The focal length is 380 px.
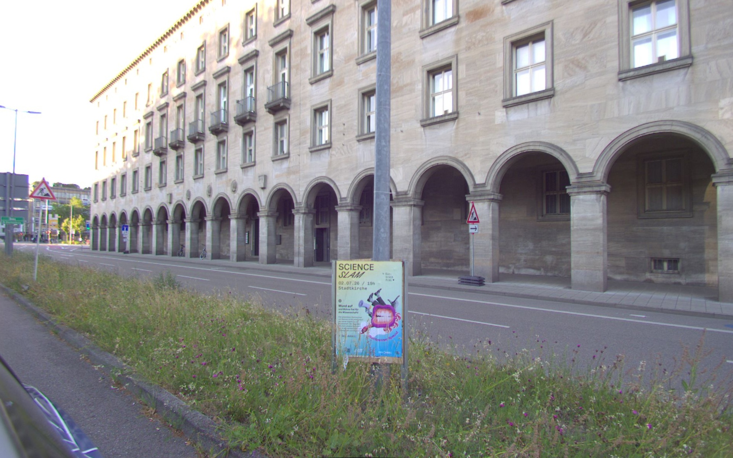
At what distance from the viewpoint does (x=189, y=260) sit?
30.7 m

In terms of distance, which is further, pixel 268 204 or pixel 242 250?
pixel 242 250

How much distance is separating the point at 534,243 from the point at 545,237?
56 centimetres

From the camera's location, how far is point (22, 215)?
23.3 meters

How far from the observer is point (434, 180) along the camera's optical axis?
65.8 feet

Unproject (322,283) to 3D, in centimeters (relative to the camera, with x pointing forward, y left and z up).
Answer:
(1534, 157, -218)

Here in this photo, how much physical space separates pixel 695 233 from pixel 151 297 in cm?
1687

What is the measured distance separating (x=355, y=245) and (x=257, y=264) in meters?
8.80

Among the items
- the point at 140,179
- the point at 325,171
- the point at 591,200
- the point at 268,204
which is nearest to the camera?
the point at 591,200

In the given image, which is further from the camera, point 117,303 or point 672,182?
point 672,182

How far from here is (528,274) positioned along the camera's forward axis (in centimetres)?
1676

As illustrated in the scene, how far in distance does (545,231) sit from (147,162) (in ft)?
122

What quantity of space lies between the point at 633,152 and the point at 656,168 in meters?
0.95

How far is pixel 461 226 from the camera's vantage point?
18.9m

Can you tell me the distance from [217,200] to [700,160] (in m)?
27.2

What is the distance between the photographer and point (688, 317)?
8.87 metres

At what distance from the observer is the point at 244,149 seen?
26311mm

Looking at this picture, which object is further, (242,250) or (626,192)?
(242,250)

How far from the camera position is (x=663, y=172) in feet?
45.9

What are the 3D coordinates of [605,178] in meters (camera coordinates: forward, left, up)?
(12.15, -7.80, 1.52)

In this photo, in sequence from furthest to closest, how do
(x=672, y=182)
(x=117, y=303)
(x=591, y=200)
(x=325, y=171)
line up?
1. (x=325, y=171)
2. (x=672, y=182)
3. (x=591, y=200)
4. (x=117, y=303)

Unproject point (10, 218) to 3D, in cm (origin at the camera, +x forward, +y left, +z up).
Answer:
(2143, 1973, 54)

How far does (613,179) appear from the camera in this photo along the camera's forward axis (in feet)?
48.3
